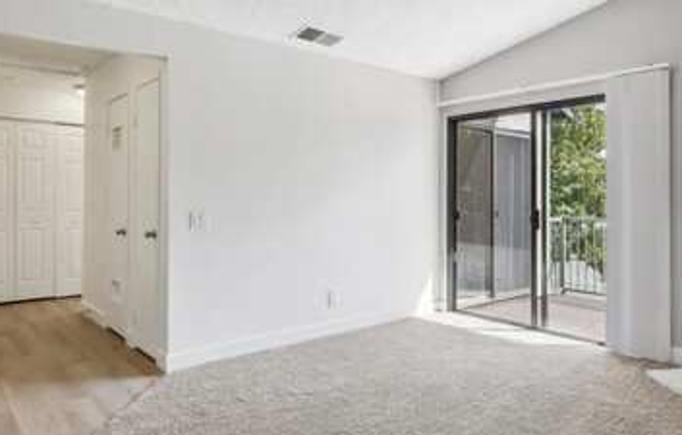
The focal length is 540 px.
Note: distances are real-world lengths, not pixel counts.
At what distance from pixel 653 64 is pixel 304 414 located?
332 centimetres

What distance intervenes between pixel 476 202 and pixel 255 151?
2307 millimetres

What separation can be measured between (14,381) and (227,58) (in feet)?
8.40

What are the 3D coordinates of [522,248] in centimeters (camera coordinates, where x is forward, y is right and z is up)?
(485, 169, -28)

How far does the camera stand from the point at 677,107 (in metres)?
3.53

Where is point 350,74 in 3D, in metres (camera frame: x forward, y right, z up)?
(4.78, 0.11, 1.28)

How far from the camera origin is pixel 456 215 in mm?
5481

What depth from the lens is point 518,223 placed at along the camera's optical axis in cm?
486

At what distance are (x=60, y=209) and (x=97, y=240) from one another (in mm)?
1745

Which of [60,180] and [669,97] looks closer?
[669,97]

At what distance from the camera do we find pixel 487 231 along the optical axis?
5236 mm

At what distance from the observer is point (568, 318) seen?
480 centimetres

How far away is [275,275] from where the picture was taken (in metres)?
4.38

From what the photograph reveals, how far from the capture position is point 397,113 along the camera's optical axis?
5.15 m

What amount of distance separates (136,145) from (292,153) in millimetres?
1194

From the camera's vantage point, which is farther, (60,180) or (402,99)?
(60,180)

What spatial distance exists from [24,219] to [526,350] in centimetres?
558

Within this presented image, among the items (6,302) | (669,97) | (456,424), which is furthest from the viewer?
(6,302)

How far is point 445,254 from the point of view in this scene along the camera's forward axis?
217 inches

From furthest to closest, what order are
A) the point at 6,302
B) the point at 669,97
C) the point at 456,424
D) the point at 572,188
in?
1. the point at 6,302
2. the point at 572,188
3. the point at 669,97
4. the point at 456,424

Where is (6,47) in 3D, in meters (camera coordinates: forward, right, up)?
(4.80, -2.75, 1.44)

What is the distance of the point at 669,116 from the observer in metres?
3.57

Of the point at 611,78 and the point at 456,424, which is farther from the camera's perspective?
the point at 611,78
